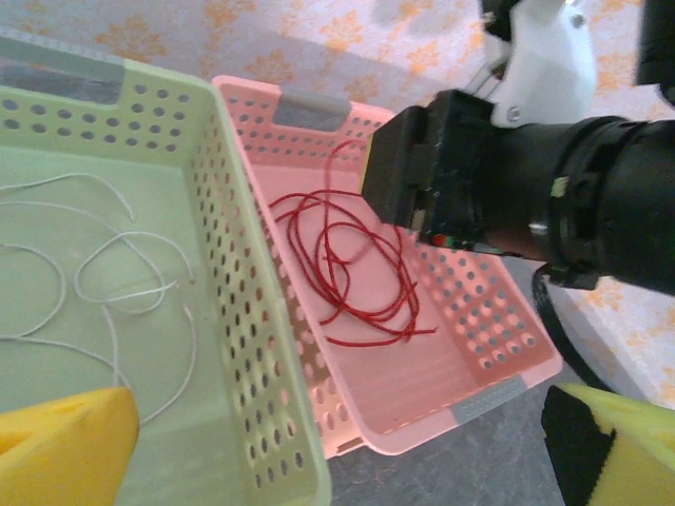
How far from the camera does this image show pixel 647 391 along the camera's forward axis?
52.5 centimetres

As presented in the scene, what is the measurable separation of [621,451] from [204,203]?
0.957 ft

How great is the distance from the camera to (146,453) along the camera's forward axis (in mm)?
220

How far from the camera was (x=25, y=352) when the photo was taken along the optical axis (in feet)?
0.726

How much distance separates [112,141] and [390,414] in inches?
11.62

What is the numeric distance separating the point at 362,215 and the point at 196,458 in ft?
0.923

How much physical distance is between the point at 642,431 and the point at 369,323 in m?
0.285

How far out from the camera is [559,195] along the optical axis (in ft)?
0.465

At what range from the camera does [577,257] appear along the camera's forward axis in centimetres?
14.4

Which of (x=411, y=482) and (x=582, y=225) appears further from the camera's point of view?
(x=411, y=482)

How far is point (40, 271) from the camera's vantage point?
0.818 feet

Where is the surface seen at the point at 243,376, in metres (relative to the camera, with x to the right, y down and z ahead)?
(-0.053, 0.073, 0.244)

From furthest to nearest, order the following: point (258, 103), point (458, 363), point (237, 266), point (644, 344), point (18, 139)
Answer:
point (644, 344)
point (458, 363)
point (258, 103)
point (18, 139)
point (237, 266)

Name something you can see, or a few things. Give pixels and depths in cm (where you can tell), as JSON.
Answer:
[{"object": "green basket", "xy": [242, 316], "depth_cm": 25.1}, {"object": "whitish cable", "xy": [122, 297]}]

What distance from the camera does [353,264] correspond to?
390 millimetres

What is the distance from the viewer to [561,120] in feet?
0.606

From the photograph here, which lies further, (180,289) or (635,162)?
(180,289)

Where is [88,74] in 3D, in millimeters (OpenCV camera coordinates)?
(-160, -117, 268)
